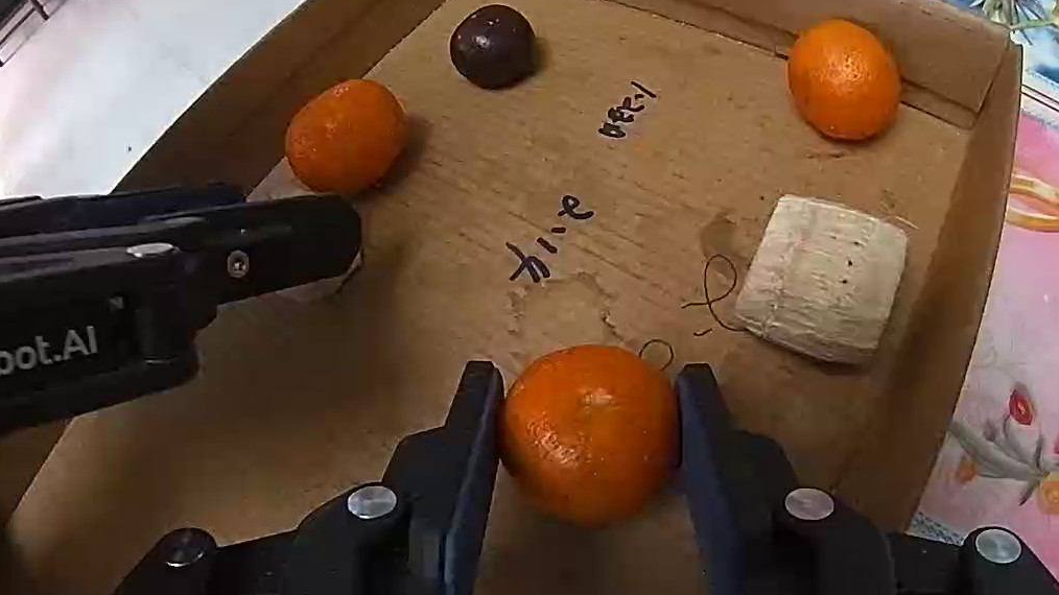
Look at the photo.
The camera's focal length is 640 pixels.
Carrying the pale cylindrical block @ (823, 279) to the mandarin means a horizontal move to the left in the frame.
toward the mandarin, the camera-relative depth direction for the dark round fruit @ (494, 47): closer
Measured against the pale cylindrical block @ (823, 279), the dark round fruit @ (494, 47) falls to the left in the image.
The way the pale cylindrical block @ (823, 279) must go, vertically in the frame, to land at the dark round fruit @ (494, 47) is up.
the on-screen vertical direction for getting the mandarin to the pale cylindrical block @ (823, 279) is up
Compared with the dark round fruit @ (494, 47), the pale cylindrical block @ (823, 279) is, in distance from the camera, closer.
